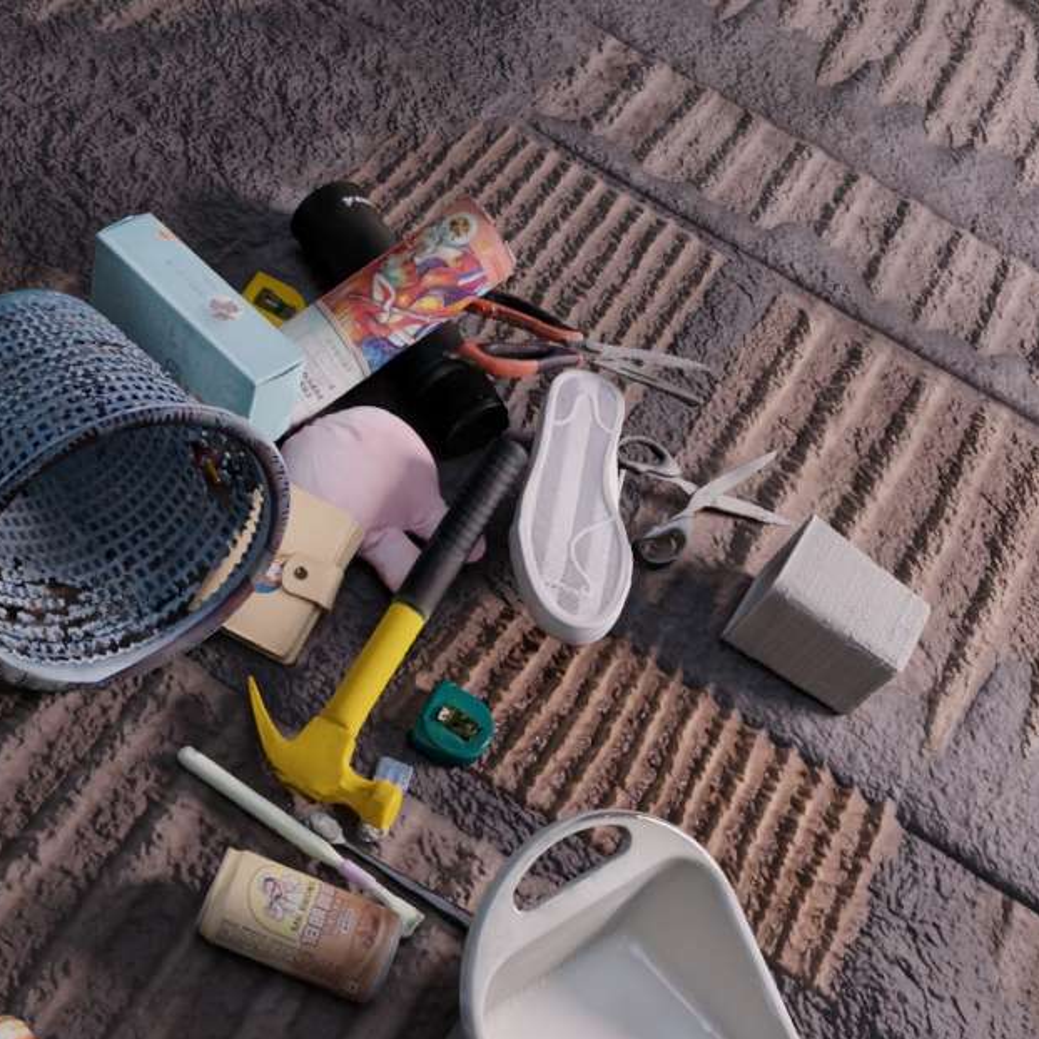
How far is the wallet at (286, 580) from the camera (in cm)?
106.2
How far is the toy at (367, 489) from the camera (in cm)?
111.7
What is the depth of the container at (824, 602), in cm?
114.5
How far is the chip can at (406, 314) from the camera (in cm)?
114.2
